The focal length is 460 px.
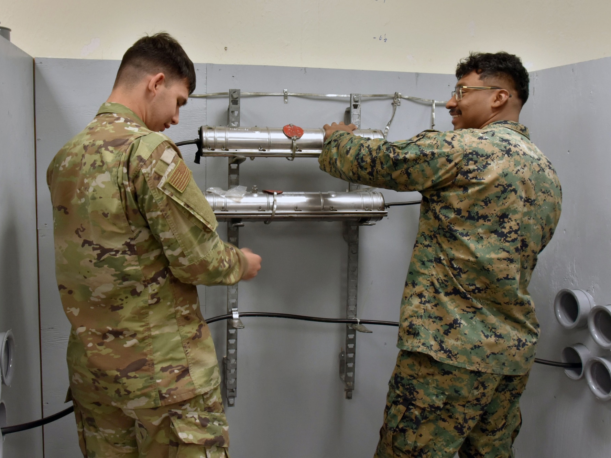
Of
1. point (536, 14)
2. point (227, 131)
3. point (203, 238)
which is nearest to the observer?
point (203, 238)

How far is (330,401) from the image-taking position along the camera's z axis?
5.98ft

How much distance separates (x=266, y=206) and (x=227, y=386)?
0.71m

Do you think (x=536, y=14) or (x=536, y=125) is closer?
(x=536, y=125)

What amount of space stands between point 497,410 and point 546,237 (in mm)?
523

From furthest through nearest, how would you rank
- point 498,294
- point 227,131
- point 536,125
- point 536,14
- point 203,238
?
point 536,14 → point 536,125 → point 227,131 → point 498,294 → point 203,238

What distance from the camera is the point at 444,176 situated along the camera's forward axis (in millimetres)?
1220

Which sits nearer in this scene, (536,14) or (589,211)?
(589,211)

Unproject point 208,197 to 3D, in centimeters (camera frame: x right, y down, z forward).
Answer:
(-31, -10, 146)

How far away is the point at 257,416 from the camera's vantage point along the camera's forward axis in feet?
5.83

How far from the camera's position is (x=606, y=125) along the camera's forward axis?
4.72ft

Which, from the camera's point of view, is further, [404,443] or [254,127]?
[254,127]

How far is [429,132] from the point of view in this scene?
1.29 metres

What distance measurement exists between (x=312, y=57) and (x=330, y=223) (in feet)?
2.23

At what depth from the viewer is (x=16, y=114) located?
1352 mm

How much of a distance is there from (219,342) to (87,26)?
50.4 inches

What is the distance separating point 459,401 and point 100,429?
926mm

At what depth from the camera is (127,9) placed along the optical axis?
5.57ft

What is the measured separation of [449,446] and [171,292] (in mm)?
863

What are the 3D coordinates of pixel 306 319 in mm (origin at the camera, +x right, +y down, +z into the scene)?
(3, 333, 1691)

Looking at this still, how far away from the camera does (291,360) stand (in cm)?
178

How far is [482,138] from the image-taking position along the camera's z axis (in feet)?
4.03

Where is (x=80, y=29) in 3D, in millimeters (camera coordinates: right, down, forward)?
(-833, -741, 1685)
